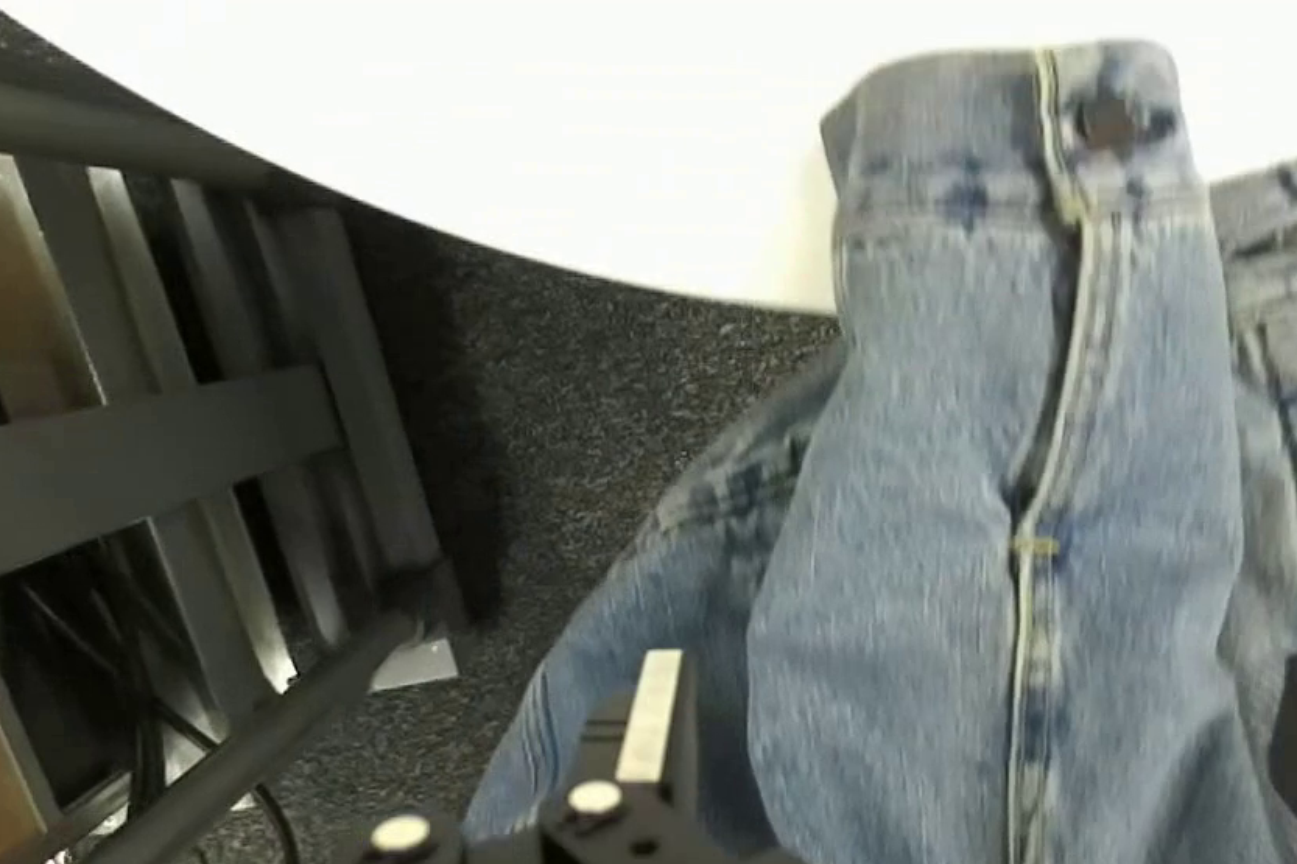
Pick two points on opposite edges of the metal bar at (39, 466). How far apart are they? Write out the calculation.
Real size ≈ 7.9 cm
Opposite edges: (23, 421), (68, 546)
Apparent size = √((68 - 23)² + (546 - 421)²) = 133 px
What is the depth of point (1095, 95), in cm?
28.1
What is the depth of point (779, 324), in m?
1.088
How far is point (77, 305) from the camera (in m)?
0.810
